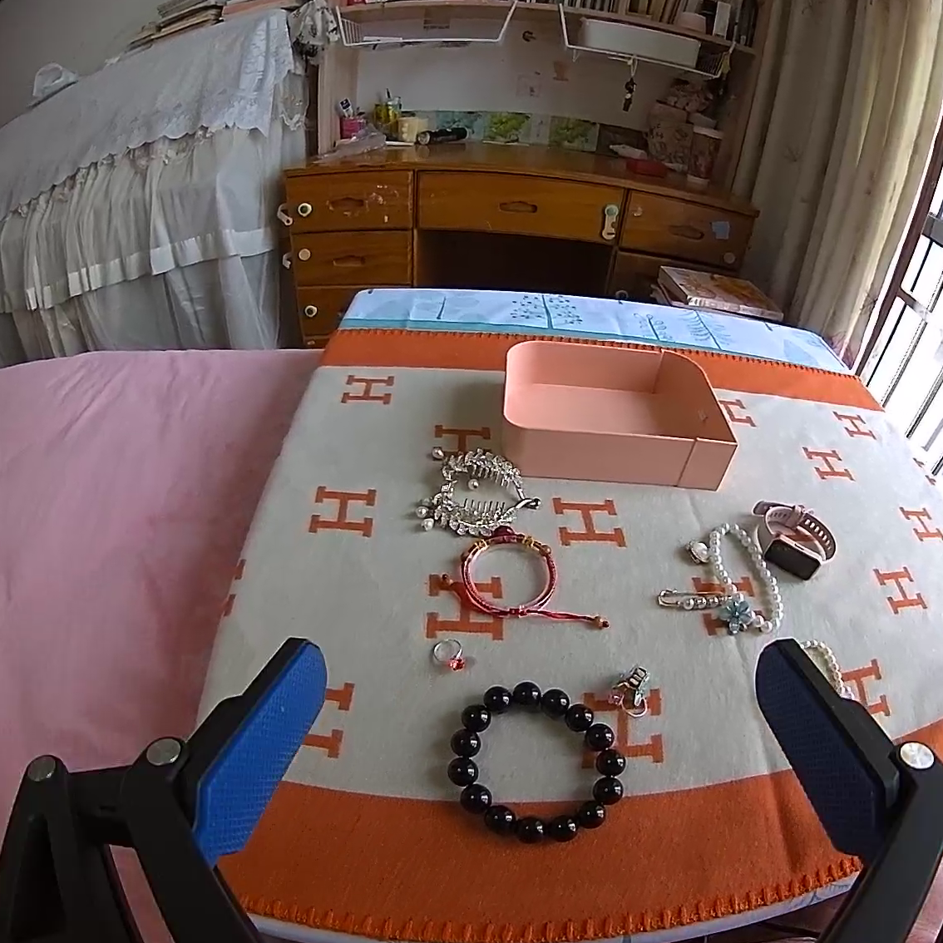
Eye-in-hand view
1. What camera-frame translation would place the small charm near <632, 685> exactly where the empty pink tray near <693, 461> is (left/right, up/down, forward/back)?
right by 66 millimetres, up by 134 millimetres, forward by 105 millimetres
2. Looking at this image, is the empty pink tray near <693, 461> too wide for a gripper whose fingers open to 400 millimetres?
no
